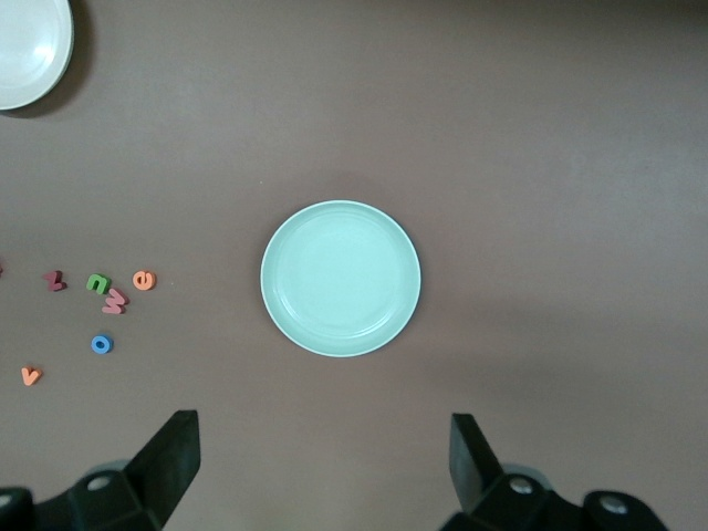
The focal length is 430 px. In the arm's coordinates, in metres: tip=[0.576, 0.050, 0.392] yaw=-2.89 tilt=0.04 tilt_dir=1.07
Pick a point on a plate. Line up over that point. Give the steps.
Plate: at (340, 268)
Where the gripper would land: (354, 269)
Gap right in the picture ≈ -0.017 m
Gap up in the picture ≈ 0.001 m
Picture right, in the arm's axes = (cos(yaw), sin(yaw)) = (cos(-2.89), sin(-2.89)) = (-0.969, -0.249)
Picture up, in the arm's axes = (-sin(yaw), cos(yaw)) = (0.249, -0.969)
Move = gap right × picture right + gap up × picture up = -0.017 × (-0.969, -0.249) + 0.001 × (0.249, -0.969) = (0.017, 0.003) m
Goal = tip + move = (0.576, 0.050) + (0.017, 0.003) = (0.593, 0.053) m
Distance to move = √(0.017² + 0.003²) = 0.017 m
Already lined up (within 0.02 m)? 0.017 < 0.02, so yes
